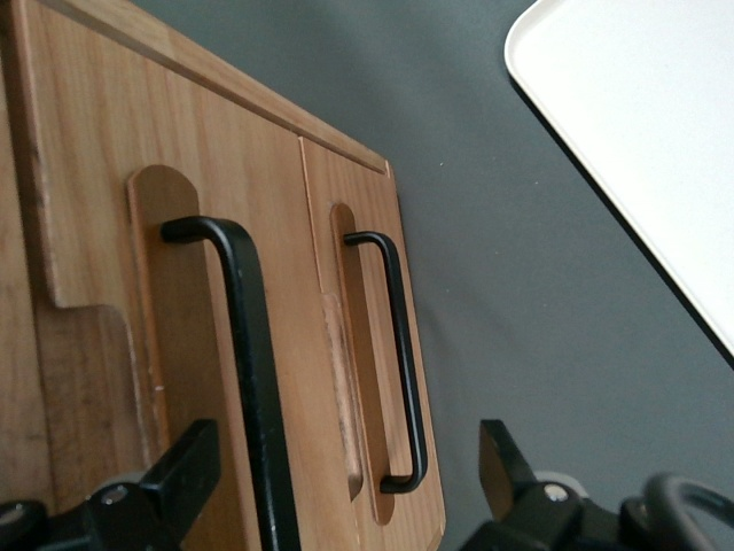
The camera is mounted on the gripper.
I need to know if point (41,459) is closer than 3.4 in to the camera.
Nope.
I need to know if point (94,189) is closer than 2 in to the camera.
Nope.
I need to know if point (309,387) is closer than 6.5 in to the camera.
Nope.
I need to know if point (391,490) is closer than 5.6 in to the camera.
Nope.
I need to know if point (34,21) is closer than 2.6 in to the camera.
Nope.
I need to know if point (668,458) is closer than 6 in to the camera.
Nope.
